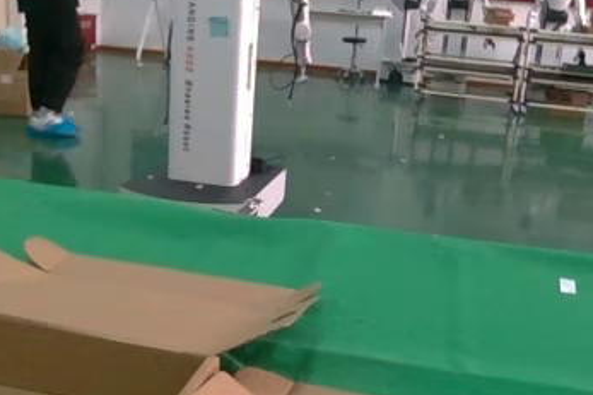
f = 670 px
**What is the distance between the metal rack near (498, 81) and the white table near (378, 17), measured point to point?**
132.9 centimeters

